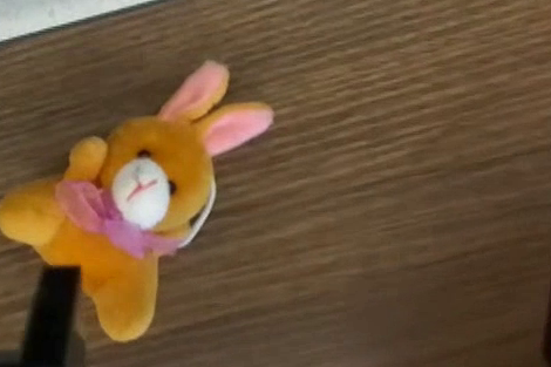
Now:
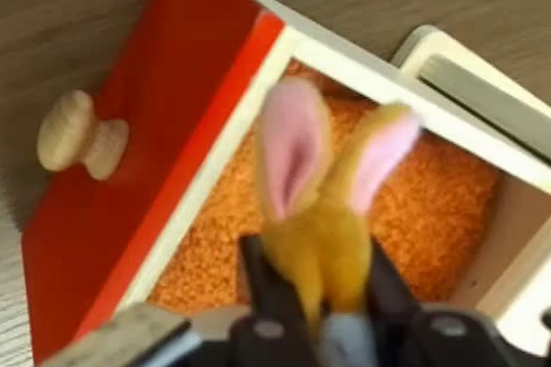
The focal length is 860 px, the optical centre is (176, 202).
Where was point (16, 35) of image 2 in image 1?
[483, 335]
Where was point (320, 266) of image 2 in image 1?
moved
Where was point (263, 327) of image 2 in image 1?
on the gripper
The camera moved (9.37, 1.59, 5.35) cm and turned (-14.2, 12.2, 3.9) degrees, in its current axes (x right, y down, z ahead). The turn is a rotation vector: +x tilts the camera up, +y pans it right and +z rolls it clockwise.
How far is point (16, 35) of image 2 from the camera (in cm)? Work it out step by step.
Same point in image 1: (483, 335)
Lens distortion: small
With the camera's turn undone = (483, 335) rotated by (14.2, -12.2, -3.9) degrees = (287, 105)
Parallax in x = 287 - 16 = 271 px
Pixels from centre = 287 - 176 = 111 px
Depth = (focal length · move right - pixels from centre · move ahead) / parallax = (860 · 9.37 - 111 · 5.35) / 271 = (8058.2 - 593.85) / 271 = 7464.35 / 271 = 27.5 cm
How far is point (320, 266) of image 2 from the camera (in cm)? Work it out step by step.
Same point in image 1: it moved, so can't triangulate
Estimated depth ≈ 15.3 cm
